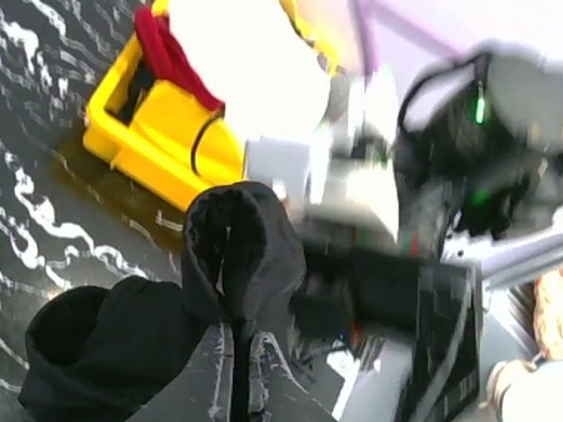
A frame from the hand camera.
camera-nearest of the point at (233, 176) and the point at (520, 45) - the point at (233, 176)
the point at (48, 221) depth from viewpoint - 0.516 m
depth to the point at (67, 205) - 0.537 m
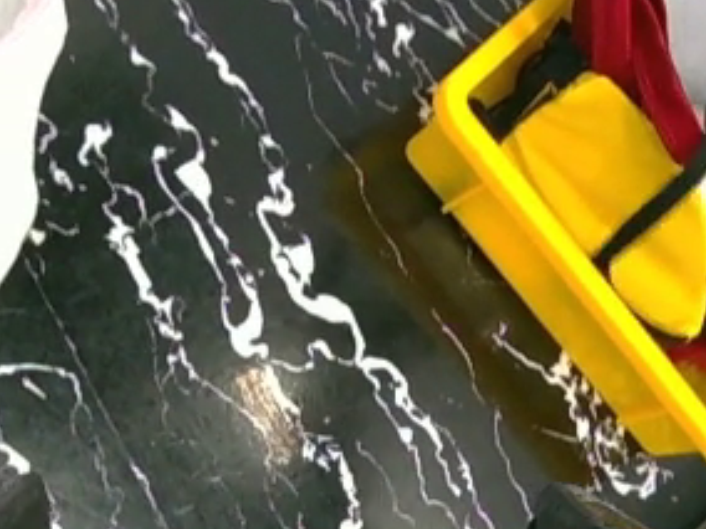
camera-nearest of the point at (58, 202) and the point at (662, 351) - the point at (58, 202)
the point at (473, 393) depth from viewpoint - 0.490 m
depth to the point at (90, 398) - 0.393 m
